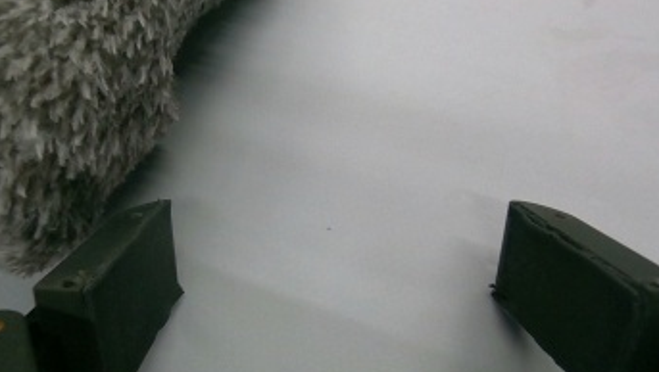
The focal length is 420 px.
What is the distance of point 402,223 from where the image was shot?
0.111 m

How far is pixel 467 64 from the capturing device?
5.62 inches

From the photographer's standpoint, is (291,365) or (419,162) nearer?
(291,365)

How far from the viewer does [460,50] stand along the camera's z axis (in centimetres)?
14.6

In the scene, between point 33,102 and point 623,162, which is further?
point 623,162

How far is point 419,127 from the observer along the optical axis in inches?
5.05

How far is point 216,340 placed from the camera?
0.306ft

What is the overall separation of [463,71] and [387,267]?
0.074 m

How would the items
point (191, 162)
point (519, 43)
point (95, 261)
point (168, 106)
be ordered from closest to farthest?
point (95, 261) < point (168, 106) < point (191, 162) < point (519, 43)

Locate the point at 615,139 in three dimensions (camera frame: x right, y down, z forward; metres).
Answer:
(0.085, -0.014, 0.129)

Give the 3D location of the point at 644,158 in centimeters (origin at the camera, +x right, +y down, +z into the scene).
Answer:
(9.1, -0.8, 12.6)

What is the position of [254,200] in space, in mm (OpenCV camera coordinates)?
(-20, 4, 113)

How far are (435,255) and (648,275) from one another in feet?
0.151

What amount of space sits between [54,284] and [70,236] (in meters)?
0.020

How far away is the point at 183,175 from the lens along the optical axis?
0.116 meters

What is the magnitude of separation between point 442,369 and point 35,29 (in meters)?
0.106

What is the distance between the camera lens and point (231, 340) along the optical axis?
93 mm

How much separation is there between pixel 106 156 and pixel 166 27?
29 mm

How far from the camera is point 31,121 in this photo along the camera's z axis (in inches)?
2.83

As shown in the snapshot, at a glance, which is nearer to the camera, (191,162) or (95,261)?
(95,261)

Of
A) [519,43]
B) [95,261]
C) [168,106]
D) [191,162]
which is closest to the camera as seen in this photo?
[95,261]

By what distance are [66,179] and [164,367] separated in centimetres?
4.6

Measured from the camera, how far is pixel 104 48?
3.33 inches
